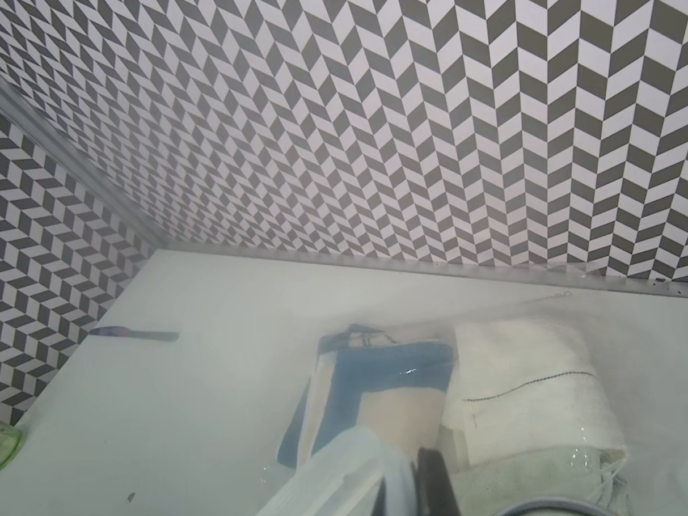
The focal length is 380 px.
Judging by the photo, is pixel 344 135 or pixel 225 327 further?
pixel 225 327

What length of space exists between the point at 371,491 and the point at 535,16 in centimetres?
40.3

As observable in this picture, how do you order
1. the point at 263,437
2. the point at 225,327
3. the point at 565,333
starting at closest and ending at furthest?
1. the point at 565,333
2. the point at 263,437
3. the point at 225,327

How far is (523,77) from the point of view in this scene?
303mm

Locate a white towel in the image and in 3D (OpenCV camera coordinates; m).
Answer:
[528, 403], at (0.177, 0.129, 0.353)

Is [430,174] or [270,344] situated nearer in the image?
[430,174]

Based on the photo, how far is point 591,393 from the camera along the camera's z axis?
1.113 feet

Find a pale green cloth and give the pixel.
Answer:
(528, 491)

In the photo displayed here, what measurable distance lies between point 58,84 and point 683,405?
872 millimetres

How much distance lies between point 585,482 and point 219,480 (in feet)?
1.30

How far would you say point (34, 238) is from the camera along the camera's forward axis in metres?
0.71

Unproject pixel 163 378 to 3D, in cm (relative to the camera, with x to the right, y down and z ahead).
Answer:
(-27.8, 17.4, 62.8)

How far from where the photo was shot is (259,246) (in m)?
0.73

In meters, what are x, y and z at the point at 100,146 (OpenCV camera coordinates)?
(-0.410, -0.179, 0.684)

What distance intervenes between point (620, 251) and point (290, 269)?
1.583 ft

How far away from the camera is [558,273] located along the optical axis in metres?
0.47

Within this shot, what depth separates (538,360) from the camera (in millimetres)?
377

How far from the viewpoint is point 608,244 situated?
0.40 metres

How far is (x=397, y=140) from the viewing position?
0.41 metres
